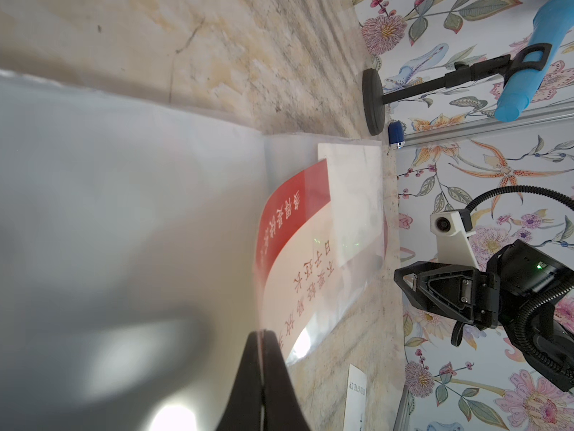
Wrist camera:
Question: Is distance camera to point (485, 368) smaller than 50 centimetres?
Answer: no

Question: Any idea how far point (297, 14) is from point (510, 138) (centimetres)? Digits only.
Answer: 82.6

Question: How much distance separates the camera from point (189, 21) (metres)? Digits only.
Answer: 0.106

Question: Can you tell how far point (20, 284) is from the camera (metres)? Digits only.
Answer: 0.056

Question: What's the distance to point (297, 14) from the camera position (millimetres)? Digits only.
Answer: 211

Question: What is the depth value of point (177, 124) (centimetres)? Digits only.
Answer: 9.8

